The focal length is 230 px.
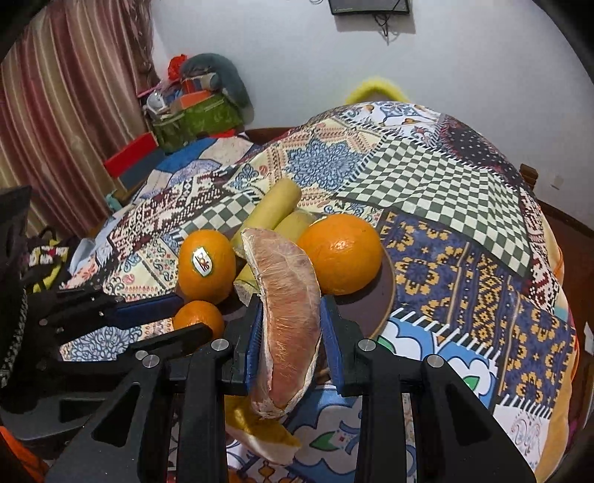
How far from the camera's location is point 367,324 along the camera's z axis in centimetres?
14.0

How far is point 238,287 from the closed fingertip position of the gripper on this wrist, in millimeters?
54

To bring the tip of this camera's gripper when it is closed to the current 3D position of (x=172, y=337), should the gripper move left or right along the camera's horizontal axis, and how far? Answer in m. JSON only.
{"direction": "left", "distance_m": 0.064}

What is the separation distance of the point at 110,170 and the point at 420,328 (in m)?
1.162

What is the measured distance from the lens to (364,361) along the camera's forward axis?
0.070m

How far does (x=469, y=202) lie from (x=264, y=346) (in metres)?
0.278

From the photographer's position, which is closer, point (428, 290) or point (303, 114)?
point (428, 290)

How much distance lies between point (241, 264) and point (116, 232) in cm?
31.6

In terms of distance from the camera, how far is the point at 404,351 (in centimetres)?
13.0

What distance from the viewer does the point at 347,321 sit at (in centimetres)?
9.3

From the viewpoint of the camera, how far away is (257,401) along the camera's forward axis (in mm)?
84

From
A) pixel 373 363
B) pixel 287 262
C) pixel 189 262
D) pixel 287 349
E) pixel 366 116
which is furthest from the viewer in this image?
pixel 366 116

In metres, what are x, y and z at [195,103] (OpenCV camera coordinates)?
(-0.601, -0.905, 1.162)

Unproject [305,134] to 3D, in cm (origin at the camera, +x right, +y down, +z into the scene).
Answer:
(2.6, -19.2, 36.1)

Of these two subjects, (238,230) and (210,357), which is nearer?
(210,357)

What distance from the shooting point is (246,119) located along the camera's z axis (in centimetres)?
150.3

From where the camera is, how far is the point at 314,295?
0.120 m

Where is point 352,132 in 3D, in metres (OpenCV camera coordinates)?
(0.110, -0.202, 0.363)

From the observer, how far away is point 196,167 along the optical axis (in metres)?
0.818

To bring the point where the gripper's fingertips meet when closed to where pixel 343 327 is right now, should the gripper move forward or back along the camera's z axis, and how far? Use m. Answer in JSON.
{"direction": "back", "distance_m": 0.041}

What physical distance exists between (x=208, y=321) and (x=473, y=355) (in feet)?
0.624

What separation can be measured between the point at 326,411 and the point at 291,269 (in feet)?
0.309

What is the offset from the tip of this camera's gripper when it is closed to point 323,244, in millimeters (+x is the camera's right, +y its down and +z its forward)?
(22, -38, 31)

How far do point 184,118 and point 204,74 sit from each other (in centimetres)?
36.1

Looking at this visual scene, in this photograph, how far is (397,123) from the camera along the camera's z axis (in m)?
0.349

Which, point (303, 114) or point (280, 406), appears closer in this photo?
point (280, 406)

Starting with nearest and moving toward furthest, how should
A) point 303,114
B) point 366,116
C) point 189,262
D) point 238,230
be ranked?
point 189,262, point 238,230, point 366,116, point 303,114
